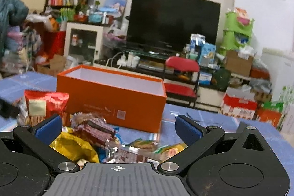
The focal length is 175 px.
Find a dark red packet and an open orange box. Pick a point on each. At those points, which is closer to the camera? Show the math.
Dark red packet: pixel (93, 131), depth: about 29.7 cm
Open orange box: pixel (114, 101), depth: about 42.5 cm
Depths: 29.7 < 42.5
Closer: dark red packet
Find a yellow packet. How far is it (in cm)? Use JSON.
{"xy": [74, 147], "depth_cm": 26.3}
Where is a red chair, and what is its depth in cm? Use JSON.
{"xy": [182, 64], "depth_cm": 142.9}
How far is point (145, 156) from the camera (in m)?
0.259
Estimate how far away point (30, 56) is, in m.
1.556
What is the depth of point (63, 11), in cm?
218.3
